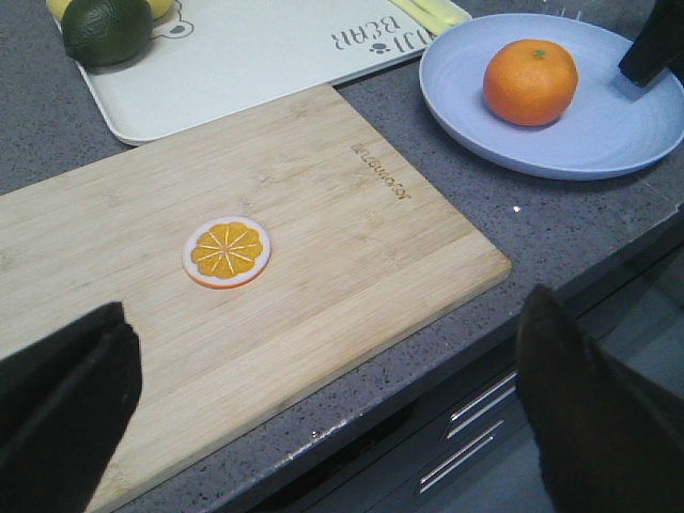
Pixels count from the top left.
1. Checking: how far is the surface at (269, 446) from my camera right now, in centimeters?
The depth is 28.2 cm.
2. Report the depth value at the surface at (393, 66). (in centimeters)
51.6 cm or so.
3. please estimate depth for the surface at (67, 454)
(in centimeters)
It's about 7.7 cm away.
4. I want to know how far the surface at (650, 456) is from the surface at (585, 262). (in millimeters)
The distance is about 322 mm.
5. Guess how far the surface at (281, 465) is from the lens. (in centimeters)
Depth: 27.6 cm.
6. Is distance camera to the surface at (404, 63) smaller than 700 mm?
yes
